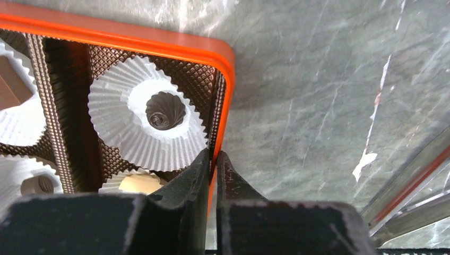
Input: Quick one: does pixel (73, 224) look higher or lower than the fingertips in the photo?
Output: Pixel (73, 224) is lower in the photo.
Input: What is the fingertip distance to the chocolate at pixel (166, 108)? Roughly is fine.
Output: The distance from the fingertips to the chocolate at pixel (166, 108) is 0.05 meters.
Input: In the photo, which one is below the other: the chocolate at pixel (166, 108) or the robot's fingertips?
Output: The robot's fingertips appear below the chocolate at pixel (166, 108) in the photo.
